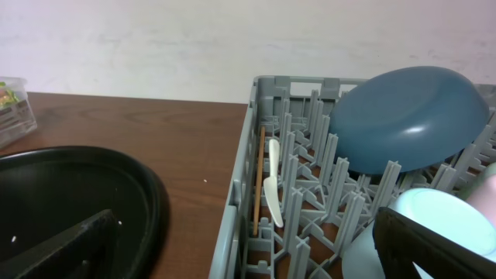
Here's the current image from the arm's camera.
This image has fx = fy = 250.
<question>Side of the white spoon located at (271, 180) with respect to the end effector: left or right? Answer in JSON.</question>
<answer>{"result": "right"}</answer>
<question>Would moving the gripper 50cm in its pointing direction leave it still before the thin wooden stick located at (262, 142)? Answer in JSON.</question>
<answer>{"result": false}</answer>
<question>Is the thin wooden stick located at (262, 142) leftward or rightward of the gripper? Answer in JSON.</question>
<answer>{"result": "right"}</answer>
<question>Tool tip moves 40cm along its heading. Still short of the white spoon located at (271, 180) afterwards? Answer in JSON.</question>
<answer>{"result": false}</answer>
